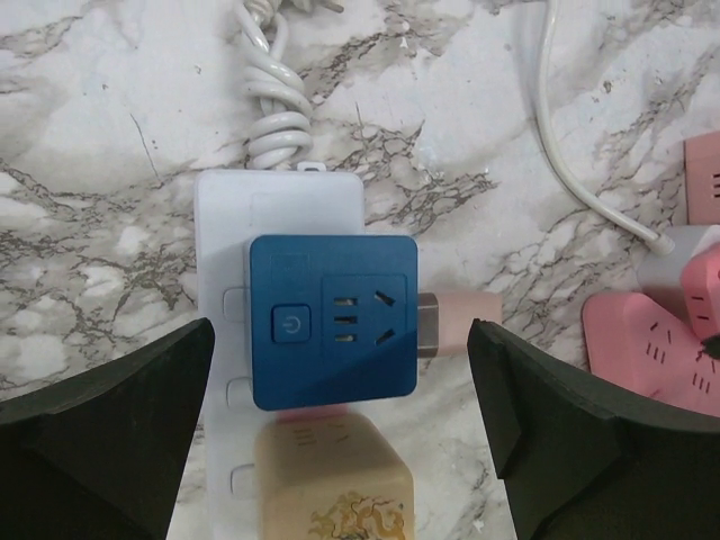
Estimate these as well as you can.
**The spot at (156, 66) and the spot at (651, 24): which one is nearer to the camera?**
the spot at (156, 66)

**Range to the spot at (398, 19)?**
around 24.3 centimetres

**Say the depth of the spot at (363, 470).**
around 16.0 centimetres

